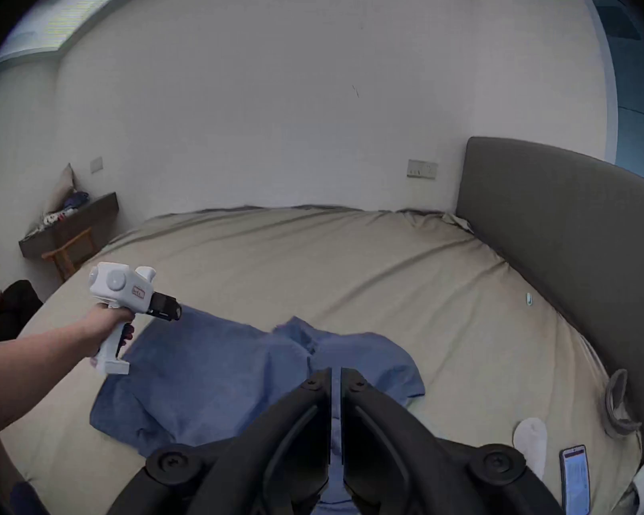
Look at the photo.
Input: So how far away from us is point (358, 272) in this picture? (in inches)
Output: 25.3 inches
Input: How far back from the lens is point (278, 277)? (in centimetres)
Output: 62.6 centimetres
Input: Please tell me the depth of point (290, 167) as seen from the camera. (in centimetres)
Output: 114.0 centimetres
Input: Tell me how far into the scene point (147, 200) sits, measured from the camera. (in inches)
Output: 47.0 inches
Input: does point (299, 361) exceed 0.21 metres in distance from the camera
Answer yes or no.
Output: yes
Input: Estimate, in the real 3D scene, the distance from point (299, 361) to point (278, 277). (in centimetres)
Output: 31.0 centimetres
